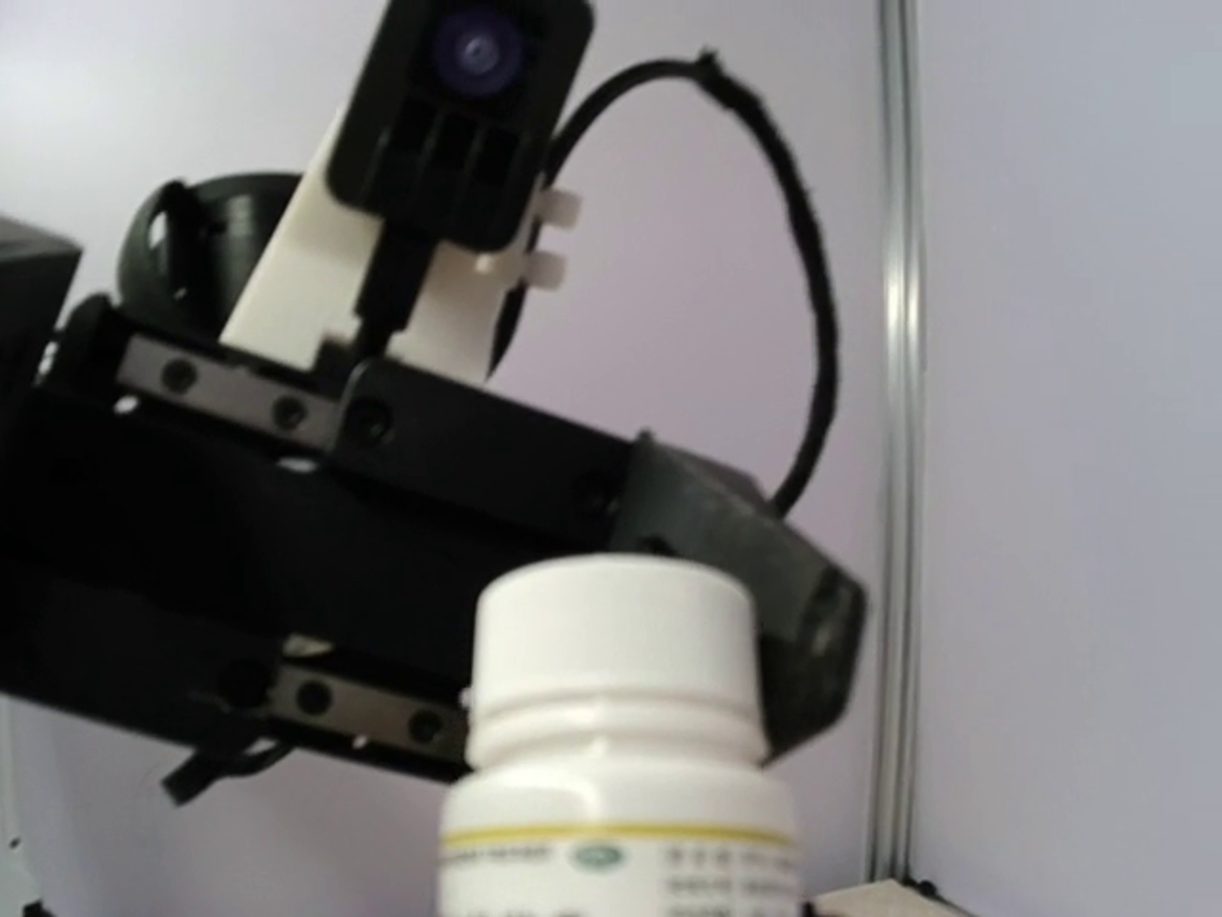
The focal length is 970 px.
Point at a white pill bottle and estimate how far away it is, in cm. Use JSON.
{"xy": [617, 797], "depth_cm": 7.4}
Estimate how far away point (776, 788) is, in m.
0.08
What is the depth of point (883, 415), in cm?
95.9
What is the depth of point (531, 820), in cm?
7.4
